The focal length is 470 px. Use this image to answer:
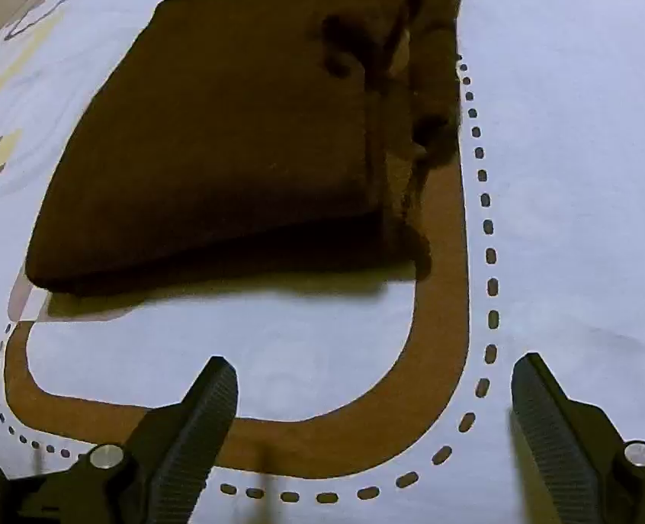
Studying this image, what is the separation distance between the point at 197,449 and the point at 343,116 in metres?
0.11

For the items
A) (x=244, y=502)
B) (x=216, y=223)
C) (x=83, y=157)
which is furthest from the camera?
(x=83, y=157)

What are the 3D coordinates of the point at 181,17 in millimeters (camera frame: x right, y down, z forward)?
(-99, -163, 278)

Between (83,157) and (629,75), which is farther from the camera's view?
(83,157)

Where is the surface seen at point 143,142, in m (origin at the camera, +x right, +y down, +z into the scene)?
(-0.080, -0.051, 0.192)

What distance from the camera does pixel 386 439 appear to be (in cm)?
13.4

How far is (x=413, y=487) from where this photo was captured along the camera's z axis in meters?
0.12

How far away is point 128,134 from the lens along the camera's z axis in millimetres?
202

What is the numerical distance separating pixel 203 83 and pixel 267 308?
0.11 meters

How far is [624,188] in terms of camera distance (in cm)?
14.4

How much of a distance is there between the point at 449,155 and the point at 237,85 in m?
0.09

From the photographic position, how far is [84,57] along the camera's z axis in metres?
0.44

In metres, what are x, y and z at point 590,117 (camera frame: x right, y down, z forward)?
(0.110, -0.060, 0.165)

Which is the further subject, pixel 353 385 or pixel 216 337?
pixel 216 337

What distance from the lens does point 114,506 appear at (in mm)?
68

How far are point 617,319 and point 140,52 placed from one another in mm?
298

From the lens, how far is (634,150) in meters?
0.15

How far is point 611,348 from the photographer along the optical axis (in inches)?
4.71

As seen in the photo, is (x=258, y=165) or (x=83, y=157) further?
(x=83, y=157)

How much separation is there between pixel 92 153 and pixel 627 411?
243mm

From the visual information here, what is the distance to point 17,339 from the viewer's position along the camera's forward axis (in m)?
0.22

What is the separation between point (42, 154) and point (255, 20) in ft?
0.77

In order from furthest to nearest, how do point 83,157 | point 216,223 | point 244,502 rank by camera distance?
point 83,157, point 216,223, point 244,502
